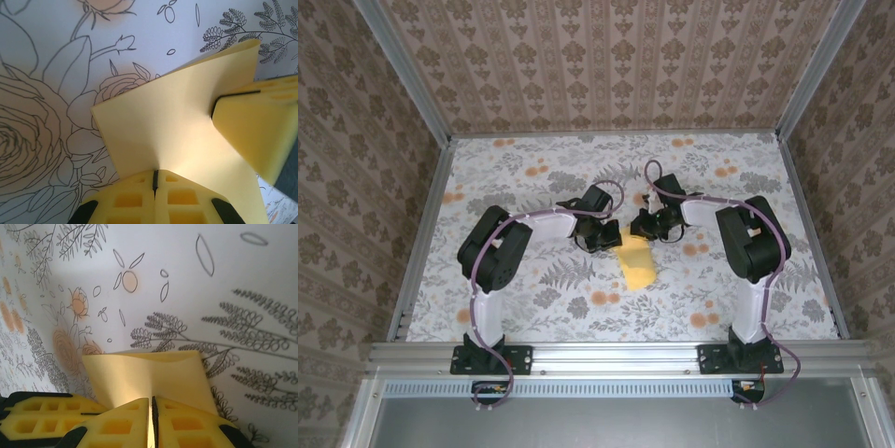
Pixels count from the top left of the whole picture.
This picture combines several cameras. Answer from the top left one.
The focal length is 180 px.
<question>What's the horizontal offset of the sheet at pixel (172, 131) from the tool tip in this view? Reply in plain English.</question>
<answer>Roughly 0.3 inches to the right.</answer>
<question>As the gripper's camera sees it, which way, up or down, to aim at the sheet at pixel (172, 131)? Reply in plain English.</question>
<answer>The answer is up.</answer>
